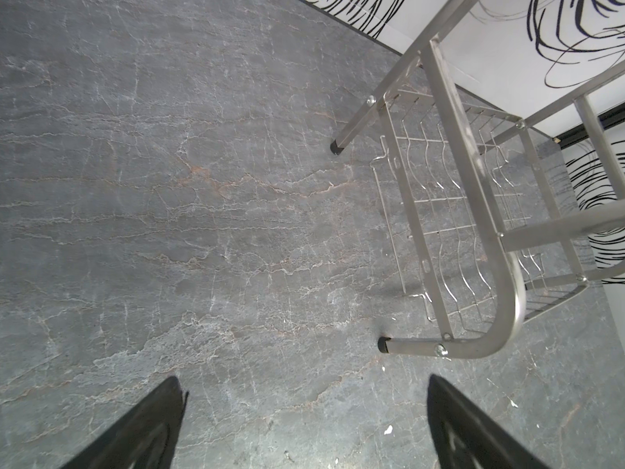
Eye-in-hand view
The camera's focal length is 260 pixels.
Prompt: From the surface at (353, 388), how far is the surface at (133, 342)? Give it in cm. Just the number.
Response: 20.1

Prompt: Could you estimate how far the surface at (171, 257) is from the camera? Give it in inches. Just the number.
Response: 8.6

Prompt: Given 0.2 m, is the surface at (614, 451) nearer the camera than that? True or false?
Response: false

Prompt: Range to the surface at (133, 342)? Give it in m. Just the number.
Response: 0.193

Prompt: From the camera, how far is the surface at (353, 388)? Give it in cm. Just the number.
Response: 26.3

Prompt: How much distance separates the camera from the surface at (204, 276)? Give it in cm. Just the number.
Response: 22.7

